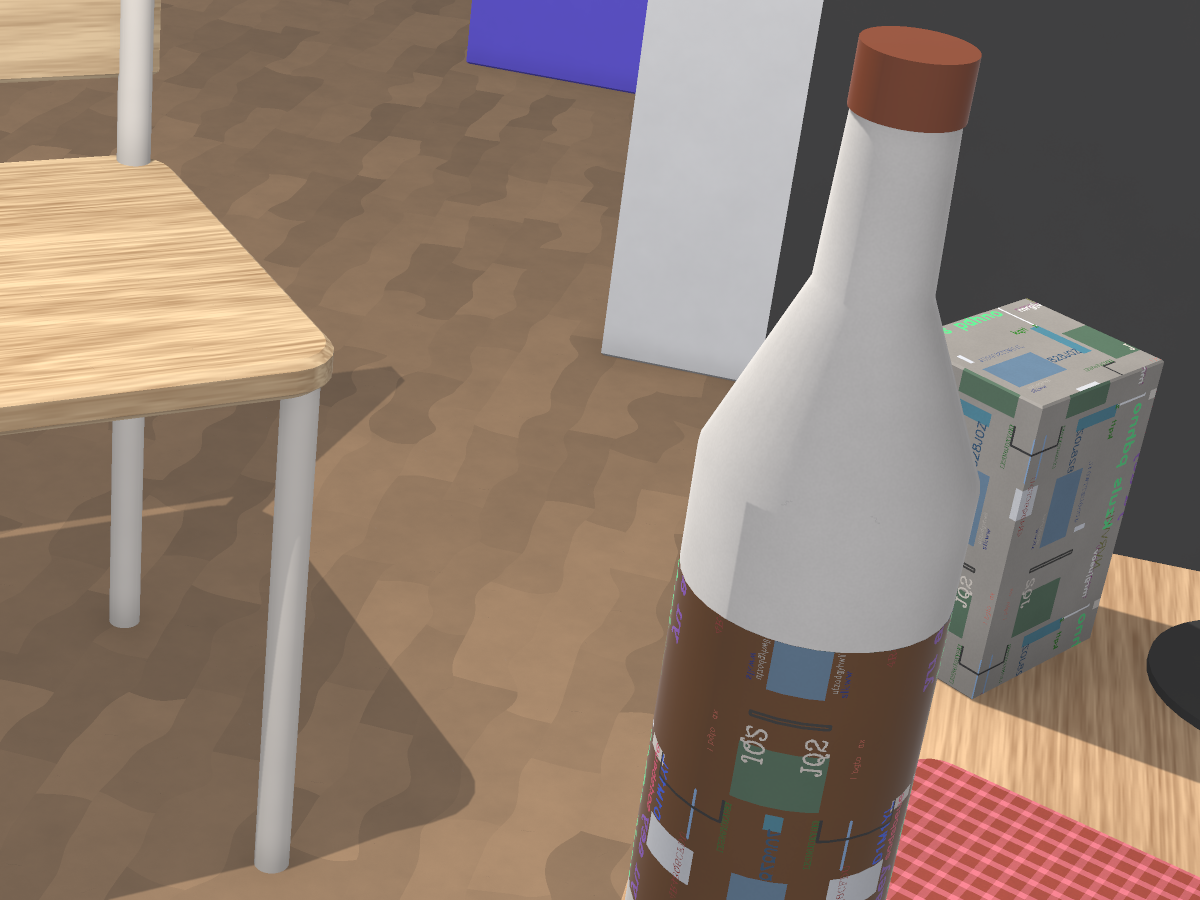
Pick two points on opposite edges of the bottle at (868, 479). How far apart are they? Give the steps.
Physical span ≈ 7.5 cm
Endpoints: (696, 451), (978, 497)
Apparent span = √((978 − 696)² + (497 − 451)²) = 286 px
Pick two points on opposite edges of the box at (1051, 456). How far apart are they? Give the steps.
Physical span ≈ 13.8 cm
Endpoints: (1049, 658), (1053, 310)
Apparent span = √((1053 − 1049)² + (658 − 310)²) = 348 px
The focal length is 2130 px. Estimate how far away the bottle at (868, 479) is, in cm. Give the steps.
Distance from the camera = focal length × physical span ÷ apparent span = 2130 × 7.5 ÷ 286 = 55.9 cm
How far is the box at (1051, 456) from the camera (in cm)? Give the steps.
Distance from the camera = focal length × physical span ÷ apparent span = 2130 × 13.8 ÷ 348 = 84.5 cm
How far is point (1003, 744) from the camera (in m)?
0.792
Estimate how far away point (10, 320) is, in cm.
149.4
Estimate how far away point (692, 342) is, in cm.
262.0
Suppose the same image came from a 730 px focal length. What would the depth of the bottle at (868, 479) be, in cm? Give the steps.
Distance from the camera = focal length × physical span ÷ apparent span = 730 × 7.5 ÷ 286 = 19.1 cm
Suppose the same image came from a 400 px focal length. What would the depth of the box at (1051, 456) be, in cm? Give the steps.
Distance from the camera = focal length × physical span ÷ apparent span = 400 × 13.8 ÷ 348 = 15.9 cm
